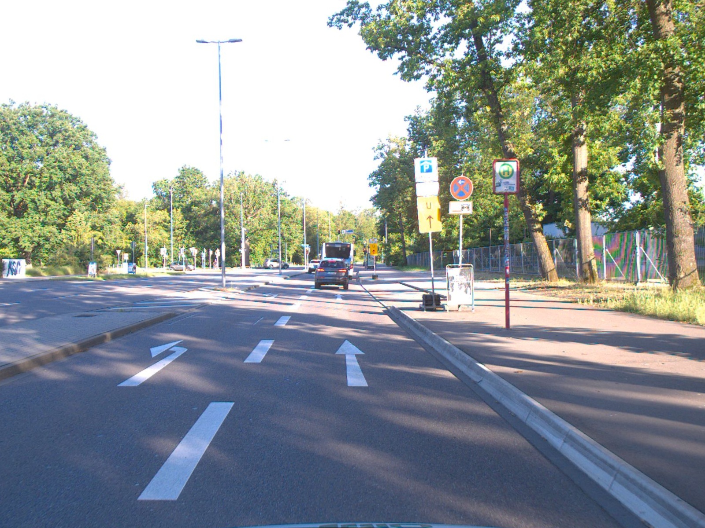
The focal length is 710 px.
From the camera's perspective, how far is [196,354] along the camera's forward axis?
36.0 ft

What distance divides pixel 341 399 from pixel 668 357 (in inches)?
176

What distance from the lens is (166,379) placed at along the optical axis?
8.68 meters

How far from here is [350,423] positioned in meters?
6.53

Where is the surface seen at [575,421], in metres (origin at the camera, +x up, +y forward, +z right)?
(-1.25, 5.98, 1.86)

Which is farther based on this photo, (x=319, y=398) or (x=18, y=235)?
(x=18, y=235)

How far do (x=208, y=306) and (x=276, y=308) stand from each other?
2331 mm

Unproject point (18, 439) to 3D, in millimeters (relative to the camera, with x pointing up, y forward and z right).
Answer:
(-1374, 5777, -2735)

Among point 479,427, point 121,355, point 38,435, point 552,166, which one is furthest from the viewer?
point 552,166

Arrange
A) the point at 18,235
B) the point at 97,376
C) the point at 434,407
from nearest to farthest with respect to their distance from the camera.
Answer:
the point at 434,407 → the point at 97,376 → the point at 18,235

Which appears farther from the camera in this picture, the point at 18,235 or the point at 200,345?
the point at 18,235

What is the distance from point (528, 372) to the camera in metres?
8.36

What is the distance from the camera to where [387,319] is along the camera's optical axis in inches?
700

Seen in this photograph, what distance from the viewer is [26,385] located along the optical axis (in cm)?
810

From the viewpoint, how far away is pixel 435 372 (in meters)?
9.39

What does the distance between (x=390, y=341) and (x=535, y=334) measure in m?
2.56

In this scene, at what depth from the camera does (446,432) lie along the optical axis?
20.4ft

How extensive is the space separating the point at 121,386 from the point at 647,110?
14343mm

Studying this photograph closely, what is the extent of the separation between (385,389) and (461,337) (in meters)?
4.14

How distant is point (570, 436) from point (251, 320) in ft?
39.8

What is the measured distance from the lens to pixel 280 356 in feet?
35.2

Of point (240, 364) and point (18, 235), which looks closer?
point (240, 364)

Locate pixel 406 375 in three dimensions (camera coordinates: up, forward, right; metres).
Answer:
(-1.36, 9.14, 0.69)
